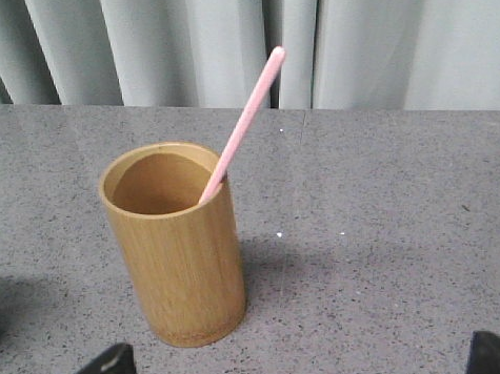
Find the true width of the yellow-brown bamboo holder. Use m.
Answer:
Around 0.073 metres.
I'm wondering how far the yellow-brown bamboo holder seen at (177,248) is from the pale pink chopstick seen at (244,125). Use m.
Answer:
Around 0.084 metres.
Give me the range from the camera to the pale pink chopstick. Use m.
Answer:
Around 0.293 metres.
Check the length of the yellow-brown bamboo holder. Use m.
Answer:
Around 0.146 metres.
